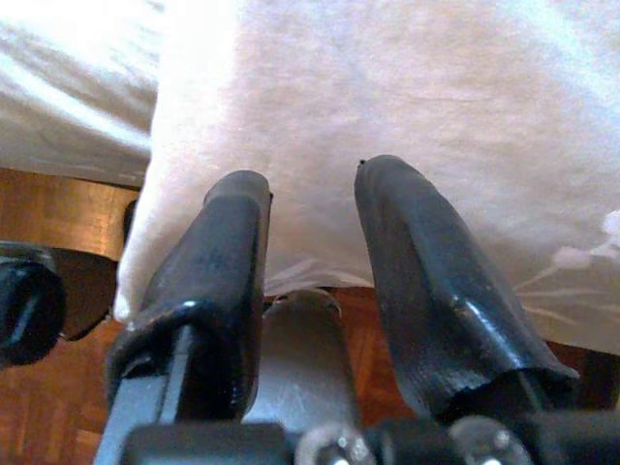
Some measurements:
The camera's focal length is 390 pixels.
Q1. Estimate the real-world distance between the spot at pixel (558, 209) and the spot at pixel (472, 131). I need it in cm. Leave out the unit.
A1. 5.0

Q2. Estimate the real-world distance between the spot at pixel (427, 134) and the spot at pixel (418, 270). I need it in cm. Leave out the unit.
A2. 9.1

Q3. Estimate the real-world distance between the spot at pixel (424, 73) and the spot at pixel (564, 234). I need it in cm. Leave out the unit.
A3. 8.7

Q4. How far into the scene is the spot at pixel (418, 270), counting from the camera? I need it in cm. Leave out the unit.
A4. 6.2

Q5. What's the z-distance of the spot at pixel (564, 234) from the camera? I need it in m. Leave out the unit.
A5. 0.155

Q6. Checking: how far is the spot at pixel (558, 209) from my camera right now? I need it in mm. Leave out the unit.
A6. 152

